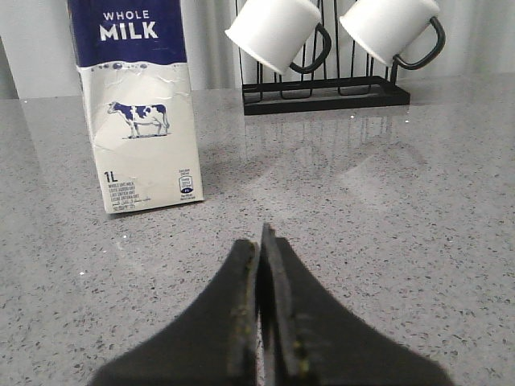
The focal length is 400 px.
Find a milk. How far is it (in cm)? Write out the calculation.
Position in the image: (129, 40)
Edges: (85, 107), (190, 93)
Size in the image = √((190 - 85)² + (107 - 93)²) = 106 px
True size ≈ 7.0 cm
Distance = focal length · true size / size in the image = 400 · 7.0 / 106 = 26.4 cm
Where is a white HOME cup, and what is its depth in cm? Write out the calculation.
Position in the image: (383, 26)
Edges: (349, 34), (444, 34)
Size in the image = 444 - 349 = 95 px
True size ≈ 11.0 cm
Distance = focal length · true size / size in the image = 400 · 11.0 / 95 = 46.3 cm
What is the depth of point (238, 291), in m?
0.078
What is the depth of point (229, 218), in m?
0.298
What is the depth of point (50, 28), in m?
0.647
